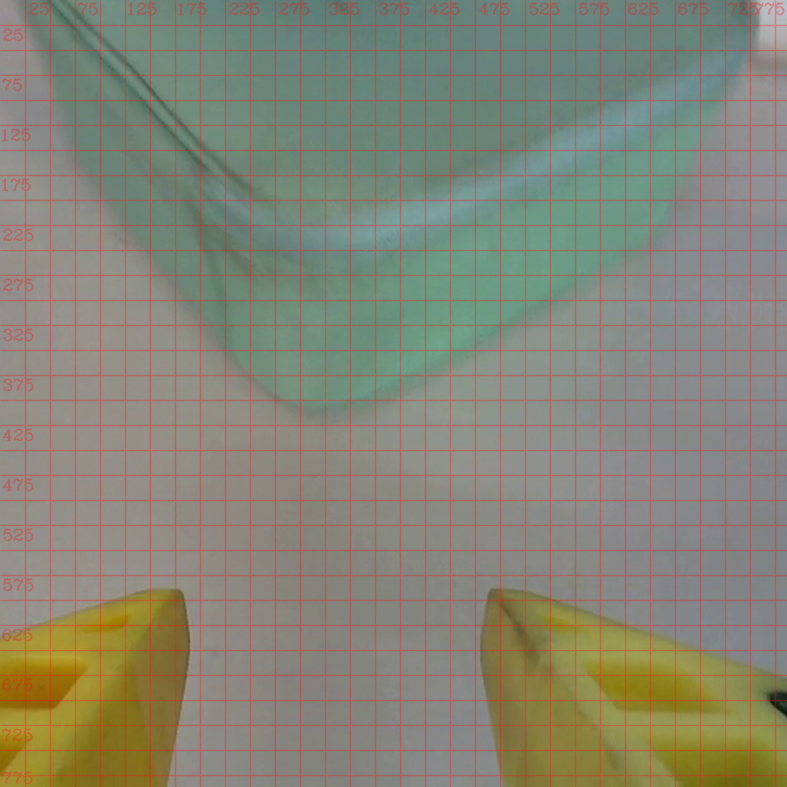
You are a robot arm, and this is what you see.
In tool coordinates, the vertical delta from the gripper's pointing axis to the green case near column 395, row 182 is 4.4 centimetres up.
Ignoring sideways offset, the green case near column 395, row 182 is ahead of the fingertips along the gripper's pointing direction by 12.1 centimetres.
